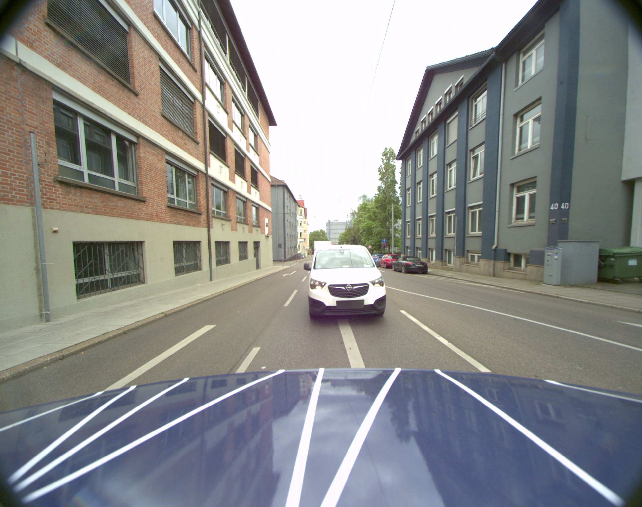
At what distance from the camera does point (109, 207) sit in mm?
6919

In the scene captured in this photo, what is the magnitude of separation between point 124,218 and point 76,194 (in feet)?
4.92

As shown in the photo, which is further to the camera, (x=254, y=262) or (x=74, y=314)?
(x=254, y=262)

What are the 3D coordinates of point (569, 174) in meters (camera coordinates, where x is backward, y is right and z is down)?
(-9.69, 10.63, -3.52)

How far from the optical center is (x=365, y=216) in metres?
49.8

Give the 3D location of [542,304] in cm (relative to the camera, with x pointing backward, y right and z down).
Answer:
(-758, 741, 161)

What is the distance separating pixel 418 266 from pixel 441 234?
5001 mm

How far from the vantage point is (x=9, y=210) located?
469cm

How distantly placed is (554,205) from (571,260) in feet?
8.25

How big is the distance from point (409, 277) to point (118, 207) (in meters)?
15.1

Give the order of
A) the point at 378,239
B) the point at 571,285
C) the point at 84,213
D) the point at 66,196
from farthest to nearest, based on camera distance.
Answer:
the point at 378,239 > the point at 571,285 > the point at 84,213 > the point at 66,196

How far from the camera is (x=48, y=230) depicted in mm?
5328

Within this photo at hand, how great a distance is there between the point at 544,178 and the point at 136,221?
17411 millimetres

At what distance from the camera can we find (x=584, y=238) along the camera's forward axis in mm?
9981

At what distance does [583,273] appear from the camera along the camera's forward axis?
368 inches

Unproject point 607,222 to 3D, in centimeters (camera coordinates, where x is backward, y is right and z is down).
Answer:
(-995, 1259, -148)

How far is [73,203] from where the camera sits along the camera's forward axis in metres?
5.93

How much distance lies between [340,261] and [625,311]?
8199 mm

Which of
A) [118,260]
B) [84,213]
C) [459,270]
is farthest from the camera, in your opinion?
[459,270]

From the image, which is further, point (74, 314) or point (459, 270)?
point (459, 270)

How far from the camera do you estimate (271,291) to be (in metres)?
10.6

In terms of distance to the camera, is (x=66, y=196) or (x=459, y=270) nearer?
(x=66, y=196)

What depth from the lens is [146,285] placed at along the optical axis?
8244 mm
